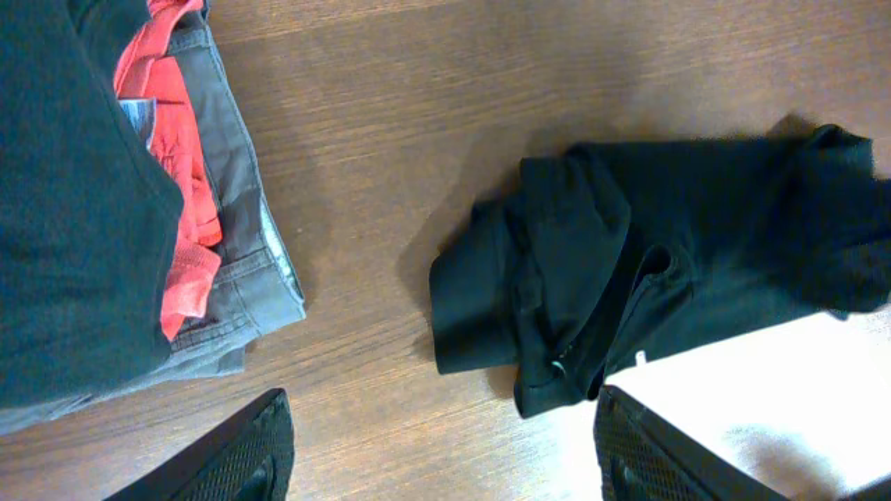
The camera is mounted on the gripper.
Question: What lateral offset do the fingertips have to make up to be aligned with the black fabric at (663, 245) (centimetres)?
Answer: That's 18.2cm to the right.

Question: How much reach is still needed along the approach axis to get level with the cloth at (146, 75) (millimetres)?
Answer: 225mm ahead.

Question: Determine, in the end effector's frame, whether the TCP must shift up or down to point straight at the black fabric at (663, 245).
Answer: Move down.

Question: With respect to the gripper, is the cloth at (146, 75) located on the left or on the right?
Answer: Looks like left.

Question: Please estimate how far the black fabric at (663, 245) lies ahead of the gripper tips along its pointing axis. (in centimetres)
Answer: Approx. 27.4cm.

